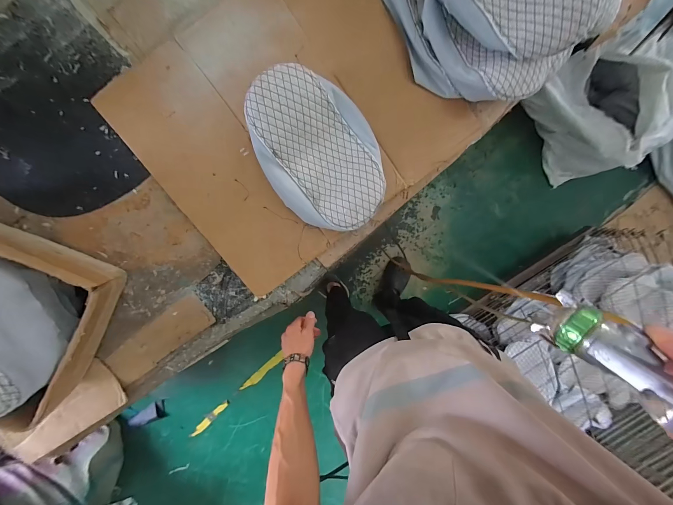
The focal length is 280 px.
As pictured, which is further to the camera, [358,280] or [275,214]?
[358,280]

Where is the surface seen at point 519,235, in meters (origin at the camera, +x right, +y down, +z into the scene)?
(0.917, -0.087, 1.428)

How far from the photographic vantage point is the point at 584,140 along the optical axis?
4.054ft

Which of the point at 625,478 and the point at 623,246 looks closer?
the point at 625,478

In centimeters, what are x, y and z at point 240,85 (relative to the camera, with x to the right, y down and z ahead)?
(-19.0, -33.3, 56.6)

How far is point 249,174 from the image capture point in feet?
1.925

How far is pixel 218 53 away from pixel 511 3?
0.537 metres

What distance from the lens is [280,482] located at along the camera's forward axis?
0.387 m

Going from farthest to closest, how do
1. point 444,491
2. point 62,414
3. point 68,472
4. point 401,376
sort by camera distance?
point 68,472, point 62,414, point 401,376, point 444,491

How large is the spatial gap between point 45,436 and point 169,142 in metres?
0.672

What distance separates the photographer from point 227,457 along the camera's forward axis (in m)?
1.475

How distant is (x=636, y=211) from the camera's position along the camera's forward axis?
58.80 inches

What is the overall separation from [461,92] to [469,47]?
9.3cm

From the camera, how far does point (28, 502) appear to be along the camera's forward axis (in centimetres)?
109.2

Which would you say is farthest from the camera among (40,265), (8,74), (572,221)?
(572,221)

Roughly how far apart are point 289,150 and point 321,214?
136 millimetres

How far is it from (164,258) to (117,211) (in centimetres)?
12.6

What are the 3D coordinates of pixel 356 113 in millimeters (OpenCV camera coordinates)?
(37, -265, 541)

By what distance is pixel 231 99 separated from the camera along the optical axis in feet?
1.860

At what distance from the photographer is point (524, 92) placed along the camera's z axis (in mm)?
531

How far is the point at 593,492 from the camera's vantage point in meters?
0.226

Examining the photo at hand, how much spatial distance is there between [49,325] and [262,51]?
615mm

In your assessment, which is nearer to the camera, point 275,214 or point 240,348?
point 275,214
